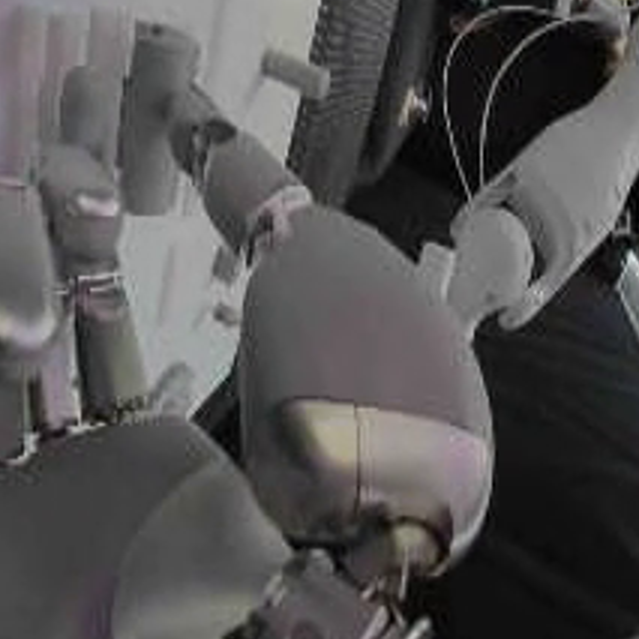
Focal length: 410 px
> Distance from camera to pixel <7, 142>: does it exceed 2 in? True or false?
true
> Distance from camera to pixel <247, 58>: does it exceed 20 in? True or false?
false
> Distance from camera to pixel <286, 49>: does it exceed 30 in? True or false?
false
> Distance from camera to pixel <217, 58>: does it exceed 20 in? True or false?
false
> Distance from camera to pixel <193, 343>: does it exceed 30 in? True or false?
false
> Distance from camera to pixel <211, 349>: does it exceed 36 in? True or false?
false
